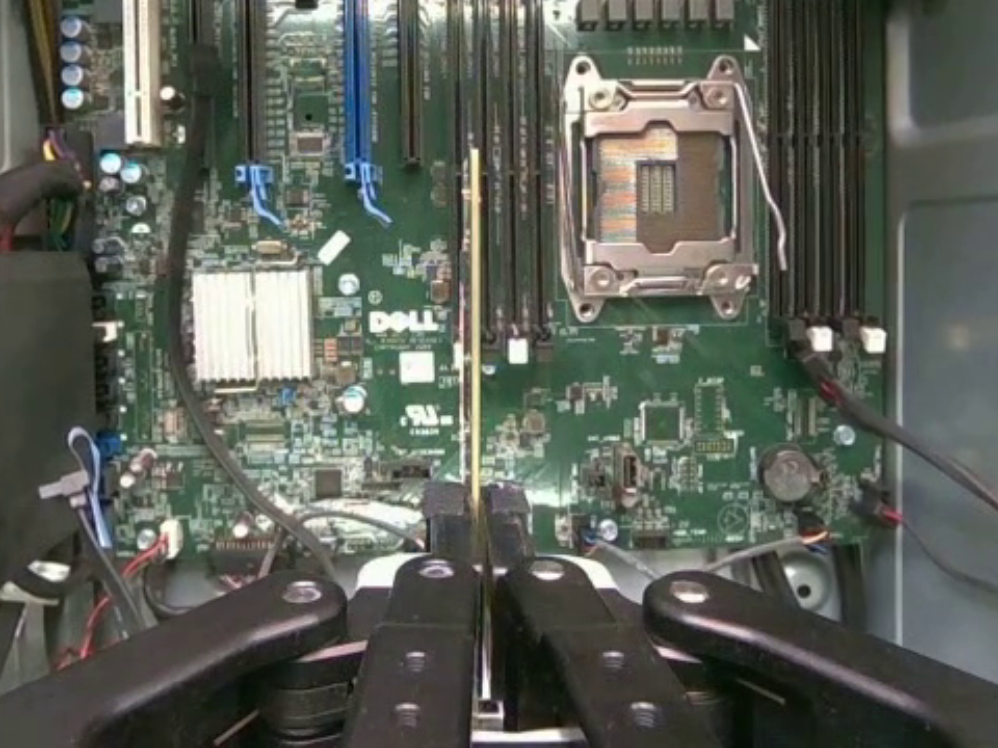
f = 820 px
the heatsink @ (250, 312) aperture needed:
4 cm
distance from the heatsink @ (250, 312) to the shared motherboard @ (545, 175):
13 cm
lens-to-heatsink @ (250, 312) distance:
32 cm
